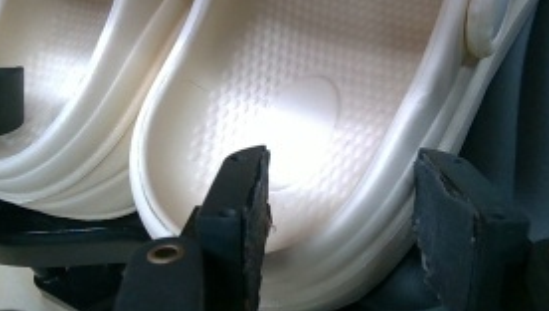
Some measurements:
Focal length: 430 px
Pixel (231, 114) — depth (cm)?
About 16.7 cm.

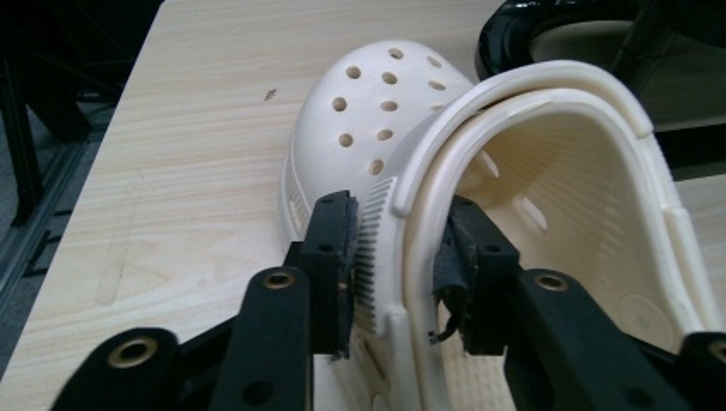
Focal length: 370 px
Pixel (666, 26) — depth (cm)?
About 13.9 cm.

